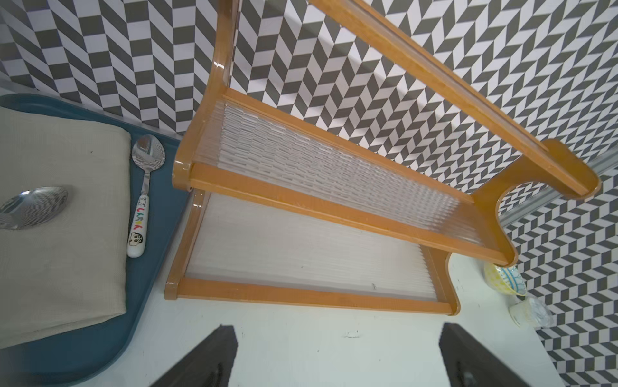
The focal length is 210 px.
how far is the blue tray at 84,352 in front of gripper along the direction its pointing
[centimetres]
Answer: 6.2 cm
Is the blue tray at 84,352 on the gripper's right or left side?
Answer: left
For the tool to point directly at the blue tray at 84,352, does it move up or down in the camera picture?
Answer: down
